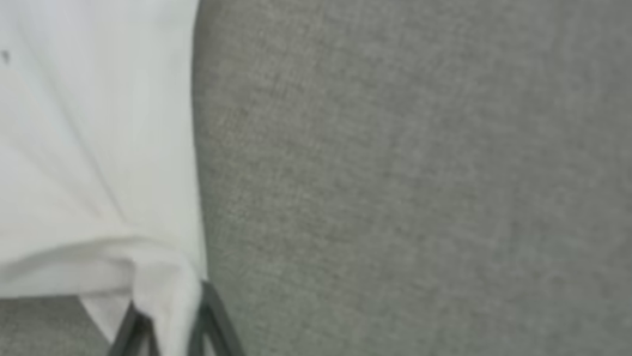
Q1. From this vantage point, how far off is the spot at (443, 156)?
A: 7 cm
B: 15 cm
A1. B

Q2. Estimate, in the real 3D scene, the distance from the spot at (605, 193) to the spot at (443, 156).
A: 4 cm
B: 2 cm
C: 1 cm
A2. A

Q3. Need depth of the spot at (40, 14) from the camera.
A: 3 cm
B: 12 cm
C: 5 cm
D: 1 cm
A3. B

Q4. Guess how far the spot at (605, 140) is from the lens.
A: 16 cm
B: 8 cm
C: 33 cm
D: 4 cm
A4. A

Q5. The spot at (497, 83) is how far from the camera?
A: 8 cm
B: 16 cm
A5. B

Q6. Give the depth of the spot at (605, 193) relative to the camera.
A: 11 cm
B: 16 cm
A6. B

